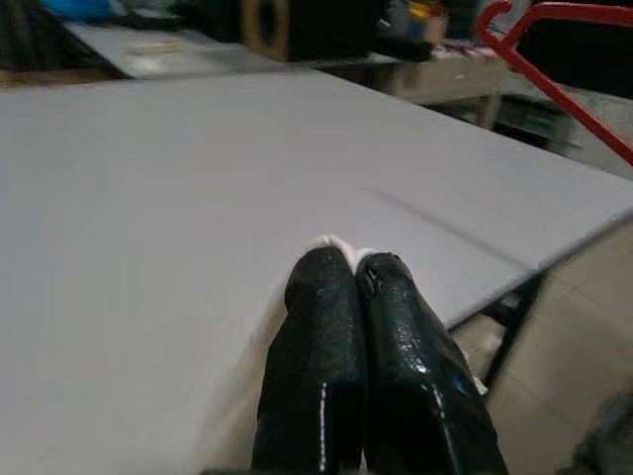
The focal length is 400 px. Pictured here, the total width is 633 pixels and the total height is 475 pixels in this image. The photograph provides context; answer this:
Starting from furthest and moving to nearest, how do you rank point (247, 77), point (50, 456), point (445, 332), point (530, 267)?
point (247, 77) → point (530, 267) → point (50, 456) → point (445, 332)

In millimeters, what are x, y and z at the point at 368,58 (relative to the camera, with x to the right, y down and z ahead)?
(118, -442, 977)

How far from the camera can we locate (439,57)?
1089 mm

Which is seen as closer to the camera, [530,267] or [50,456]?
[50,456]

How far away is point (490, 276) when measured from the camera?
0.319 metres

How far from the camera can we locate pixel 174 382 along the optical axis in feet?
0.715

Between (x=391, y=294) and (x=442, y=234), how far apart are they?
308 millimetres

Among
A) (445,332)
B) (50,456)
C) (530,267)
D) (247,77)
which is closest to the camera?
(445,332)

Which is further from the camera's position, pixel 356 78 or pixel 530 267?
pixel 356 78

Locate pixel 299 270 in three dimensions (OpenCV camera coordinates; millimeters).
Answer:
(-4, 7, 87)

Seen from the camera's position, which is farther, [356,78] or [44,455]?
[356,78]

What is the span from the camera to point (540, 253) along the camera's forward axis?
35.2cm

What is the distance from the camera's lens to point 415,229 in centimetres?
36.5

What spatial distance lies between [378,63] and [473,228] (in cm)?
74.6

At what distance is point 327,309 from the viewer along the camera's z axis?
0.226 ft

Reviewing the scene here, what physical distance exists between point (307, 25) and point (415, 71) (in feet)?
1.175

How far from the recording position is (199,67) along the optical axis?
81.9 centimetres

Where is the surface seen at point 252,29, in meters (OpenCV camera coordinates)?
(-0.161, -0.504, 0.954)

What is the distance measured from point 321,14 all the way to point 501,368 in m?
0.786

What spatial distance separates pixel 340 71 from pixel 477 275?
77.5 cm

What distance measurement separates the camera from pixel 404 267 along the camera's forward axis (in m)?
0.084

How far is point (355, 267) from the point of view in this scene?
0.087 m
